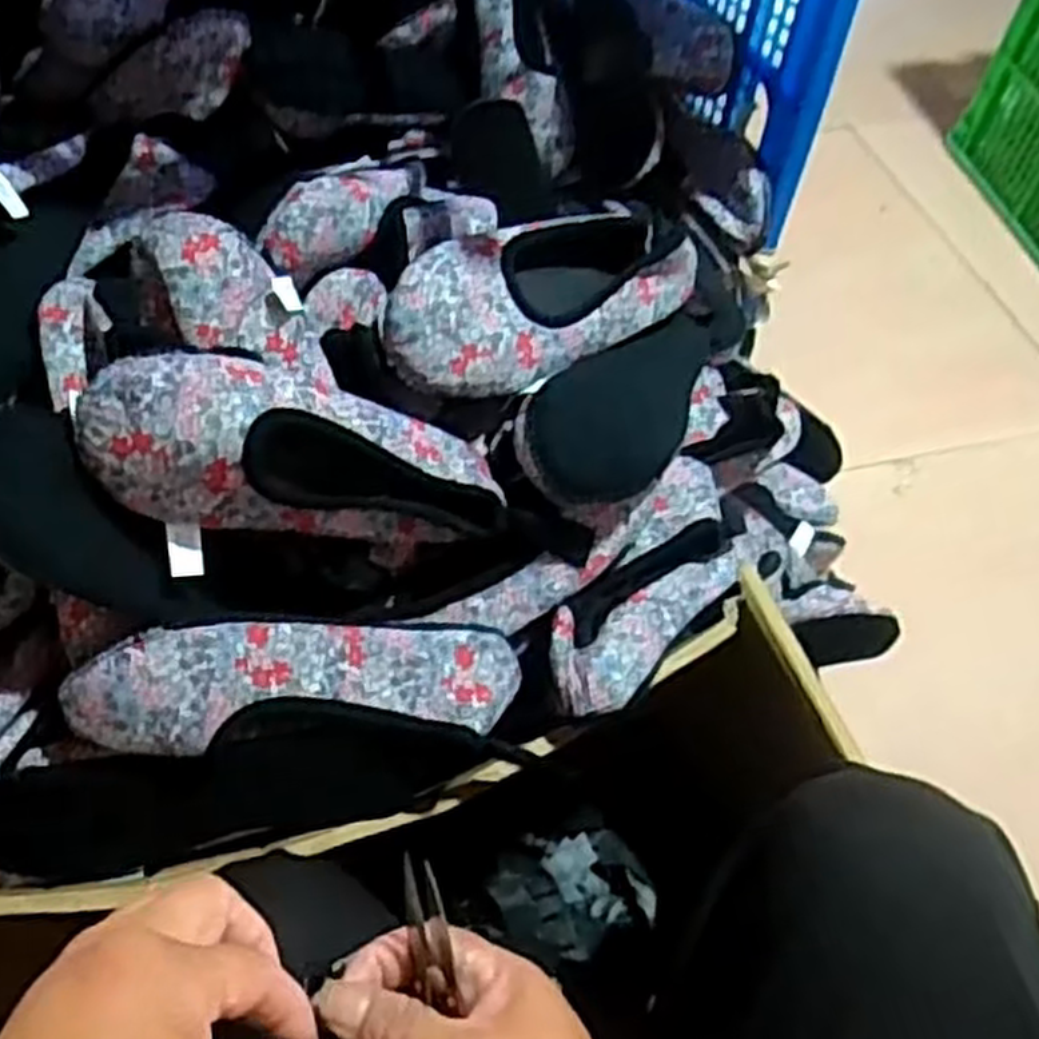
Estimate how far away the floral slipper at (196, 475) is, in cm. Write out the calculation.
Edge pixels: (70, 414), (499, 497)
True span across the view ≈ 25.4 cm
Span in pixels = √((499 − 70)² + (497 − 414)²) = 437 px
Focal length ≈ 1060 px
Depth = focal length × true span / span in pixels = 1060 × 25.4 / 437 = 61.6 cm
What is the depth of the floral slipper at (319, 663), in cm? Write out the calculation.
Edge pixels: (58, 702), (519, 665)
True span across the view ≈ 26.2 cm
Span in pixels = √((519 − 58)² + (702 − 665)²) = 462 px
Depth = focal length × true span / span in pixels = 1060 × 26.2 / 462 = 60.1 cm
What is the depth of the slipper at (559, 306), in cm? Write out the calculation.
Edge pixels: (381, 336), (698, 266)
True span across the view ≈ 22.0 cm
Span in pixels = √((698 − 381)² + (336 − 266)²) = 325 px
Depth = focal length × true span / span in pixels = 1060 × 22.0 / 325 = 71.8 cm
